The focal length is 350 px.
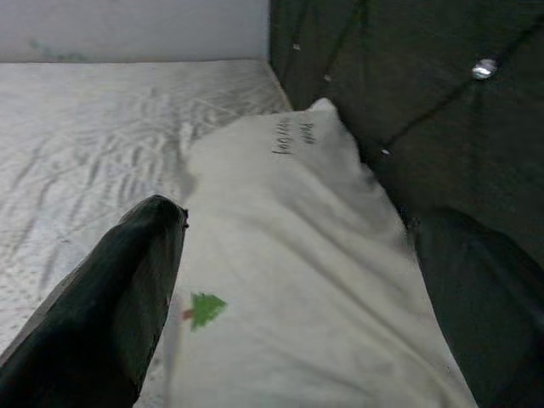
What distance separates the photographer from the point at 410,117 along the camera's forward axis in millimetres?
440

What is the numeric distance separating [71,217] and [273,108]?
2.020 ft

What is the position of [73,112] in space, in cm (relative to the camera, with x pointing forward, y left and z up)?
(96.9, 55.5, 24.6)

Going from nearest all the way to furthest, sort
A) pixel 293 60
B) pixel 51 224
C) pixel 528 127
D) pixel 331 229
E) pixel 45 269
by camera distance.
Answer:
pixel 528 127, pixel 331 229, pixel 45 269, pixel 51 224, pixel 293 60

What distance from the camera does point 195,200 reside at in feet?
1.624

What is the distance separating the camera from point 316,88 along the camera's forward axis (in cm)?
78.9

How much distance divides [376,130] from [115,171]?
0.565 m

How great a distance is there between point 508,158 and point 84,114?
1007 mm

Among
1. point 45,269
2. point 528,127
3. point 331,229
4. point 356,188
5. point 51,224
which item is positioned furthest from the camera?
point 51,224

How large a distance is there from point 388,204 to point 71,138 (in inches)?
30.71

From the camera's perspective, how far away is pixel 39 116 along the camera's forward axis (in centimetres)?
94.9

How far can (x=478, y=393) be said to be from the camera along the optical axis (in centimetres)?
7.5

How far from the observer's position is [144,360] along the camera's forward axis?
0.246 ft

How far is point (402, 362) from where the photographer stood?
0.294 meters

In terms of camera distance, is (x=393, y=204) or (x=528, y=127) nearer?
(x=528, y=127)

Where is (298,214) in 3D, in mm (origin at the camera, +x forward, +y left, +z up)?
(407, -31, -16)

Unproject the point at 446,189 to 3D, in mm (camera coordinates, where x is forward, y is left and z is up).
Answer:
(383, -191, 13)

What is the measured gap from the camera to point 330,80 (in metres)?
0.701

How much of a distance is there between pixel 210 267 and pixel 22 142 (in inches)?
28.79

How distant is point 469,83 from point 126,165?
0.693 meters

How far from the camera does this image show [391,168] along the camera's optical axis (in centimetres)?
49.5

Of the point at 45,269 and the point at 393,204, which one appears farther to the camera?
the point at 45,269
